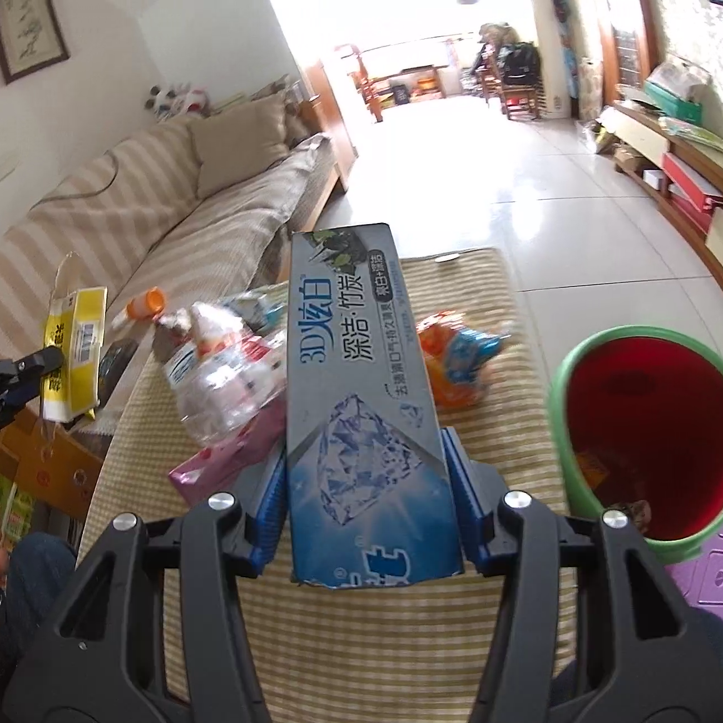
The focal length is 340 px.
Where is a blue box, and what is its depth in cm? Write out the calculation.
Location: (361, 389)
Endpoints: (287, 417), (432, 399)
Apparent size = sqrt((432 - 287)**2 + (417 - 399)**2) = 146 px
Actual size ~ 4.7 cm
Distance = focal length * actual size / apparent size = 340 * 4.7 / 146 = 10.9 cm
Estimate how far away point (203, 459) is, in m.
0.25
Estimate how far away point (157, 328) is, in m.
0.41
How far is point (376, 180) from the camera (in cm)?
183.9
